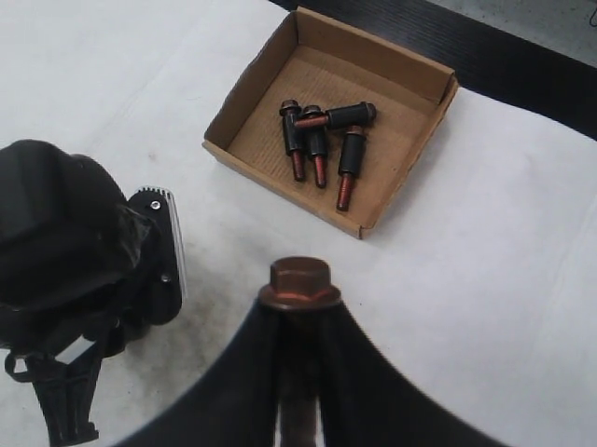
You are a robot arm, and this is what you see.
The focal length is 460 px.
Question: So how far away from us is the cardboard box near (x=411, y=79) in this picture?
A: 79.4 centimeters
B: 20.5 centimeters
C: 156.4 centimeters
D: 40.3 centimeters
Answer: D: 40.3 centimeters

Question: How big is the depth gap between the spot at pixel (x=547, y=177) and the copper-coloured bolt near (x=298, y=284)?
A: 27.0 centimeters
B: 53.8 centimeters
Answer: A: 27.0 centimeters

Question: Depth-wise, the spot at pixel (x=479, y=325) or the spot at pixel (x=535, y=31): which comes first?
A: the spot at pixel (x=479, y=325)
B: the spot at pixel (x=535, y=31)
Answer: A: the spot at pixel (x=479, y=325)

